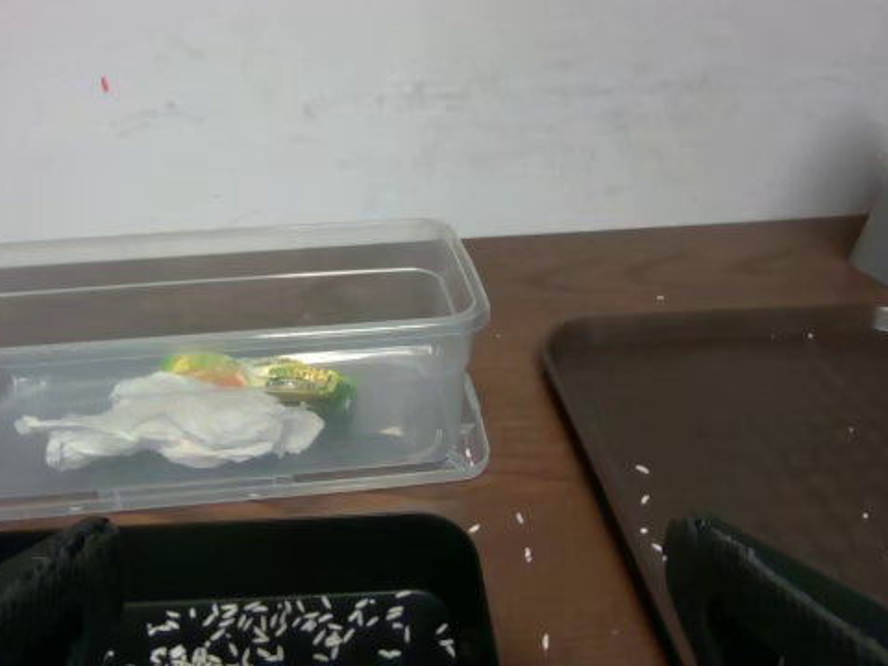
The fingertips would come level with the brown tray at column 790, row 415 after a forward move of twenty-three centimetres.
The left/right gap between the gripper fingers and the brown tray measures twenty-four centimetres right.
